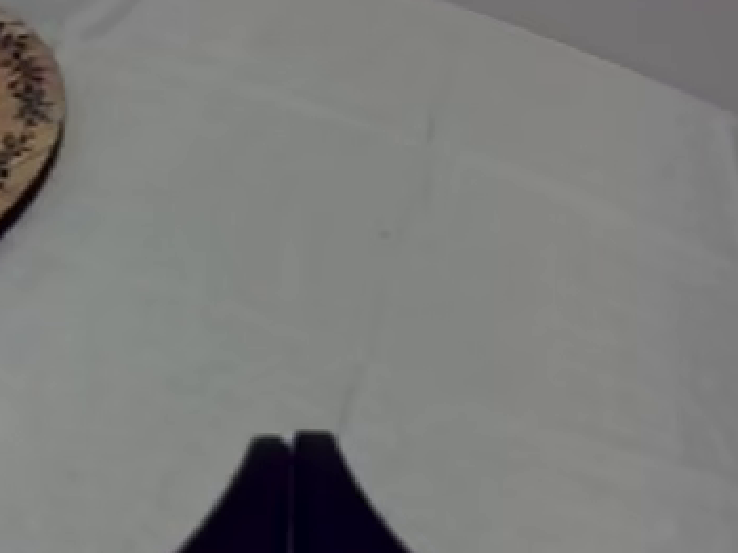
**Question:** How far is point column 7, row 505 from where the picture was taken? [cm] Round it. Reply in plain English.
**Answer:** About 25cm.

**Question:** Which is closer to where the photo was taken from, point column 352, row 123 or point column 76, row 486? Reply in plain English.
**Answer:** Point column 76, row 486 sits closer.

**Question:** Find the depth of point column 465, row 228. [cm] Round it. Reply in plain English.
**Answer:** 42cm or so.

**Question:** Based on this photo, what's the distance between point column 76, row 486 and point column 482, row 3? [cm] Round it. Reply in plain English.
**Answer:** ~48cm

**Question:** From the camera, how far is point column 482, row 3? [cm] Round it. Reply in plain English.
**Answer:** 61cm from the camera.

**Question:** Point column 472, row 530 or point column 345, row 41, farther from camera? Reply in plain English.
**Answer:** The more distant is point column 345, row 41.

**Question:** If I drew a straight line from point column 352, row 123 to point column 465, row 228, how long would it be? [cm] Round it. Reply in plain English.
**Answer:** Around 10cm, point to point.

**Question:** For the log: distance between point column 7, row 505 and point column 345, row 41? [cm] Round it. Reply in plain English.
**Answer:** ~38cm

